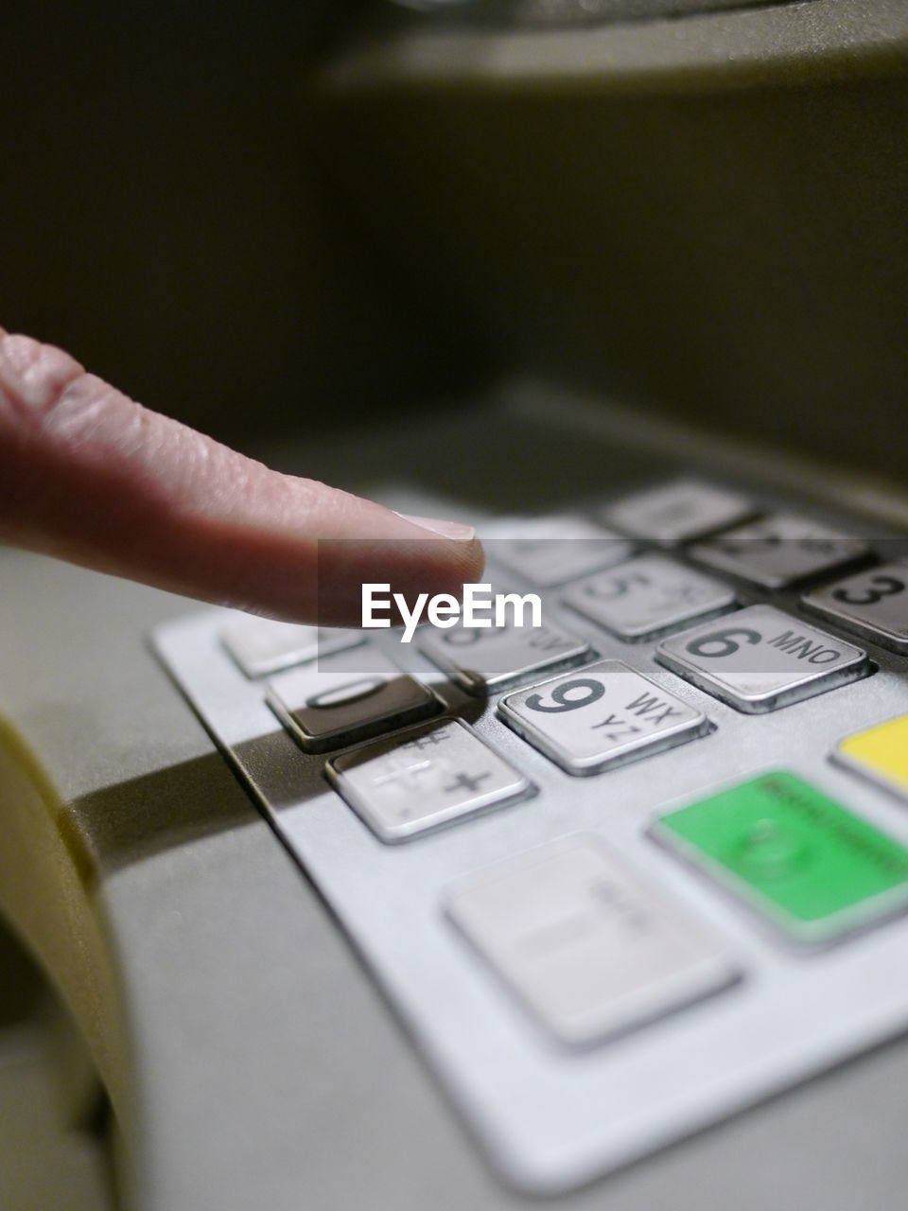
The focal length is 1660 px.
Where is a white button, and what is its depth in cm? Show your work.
Pixel: (590, 939)
Edges: (449, 896), (725, 986)
Apparent size = √((725 − 449)² + (986 − 896)²) = 290 px
True size ≈ 2.5 cm
Depth = focal length × true size ÷ apparent size = 1660 × 2.5 ÷ 290 = 14.3 cm
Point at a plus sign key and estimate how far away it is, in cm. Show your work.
Pixel: (425, 780)
Edges: (333, 785), (519, 773)
Apparent size = √((519 − 333)² + (785 − 773)²) = 186 px
True size ≈ 1.9 cm
Depth = focal length × true size ÷ apparent size = 1660 × 1.9 ÷ 186 = 17.0 cm
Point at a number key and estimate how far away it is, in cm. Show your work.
Pixel: (601, 718)
Edges: (501, 716), (707, 721)
Apparent size = √((707 − 501)² + (721 − 716)²) = 206 px
True size ≈ 2.2 cm
Depth = focal length × true size ÷ apparent size = 1660 × 2.2 ÷ 206 = 17.7 cm
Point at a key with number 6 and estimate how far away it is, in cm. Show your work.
Pixel: (763, 658)
Edges: (656, 654), (867, 664)
Apparent size = √((867 − 656)² + (664 − 654)²) = 211 px
True size ≈ 2.3 cm
Depth = focal length × true size ÷ apparent size = 1660 × 2.3 ÷ 211 = 18.1 cm
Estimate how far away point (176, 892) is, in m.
0.16
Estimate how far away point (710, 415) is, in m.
0.26
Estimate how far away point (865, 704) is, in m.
0.17
